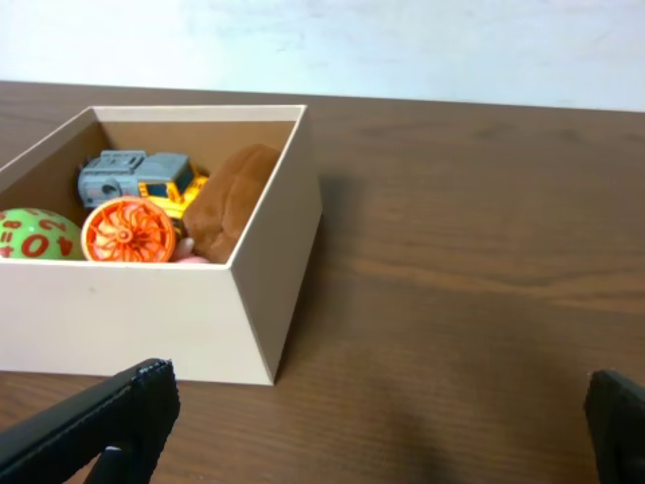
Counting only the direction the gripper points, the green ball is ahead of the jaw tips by 6in.
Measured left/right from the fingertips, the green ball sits 8in left.
